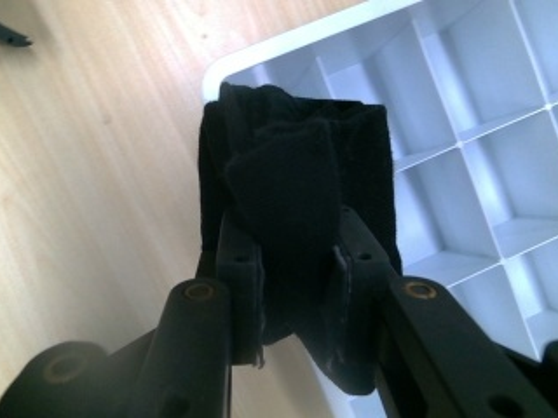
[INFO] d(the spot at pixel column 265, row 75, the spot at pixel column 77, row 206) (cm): 15
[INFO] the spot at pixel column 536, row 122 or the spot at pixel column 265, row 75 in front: spot at pixel column 265, row 75
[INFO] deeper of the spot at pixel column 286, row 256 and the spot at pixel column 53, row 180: spot at pixel column 53, row 180
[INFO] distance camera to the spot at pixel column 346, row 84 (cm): 26
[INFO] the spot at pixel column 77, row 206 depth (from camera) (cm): 24
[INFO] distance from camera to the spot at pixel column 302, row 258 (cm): 9
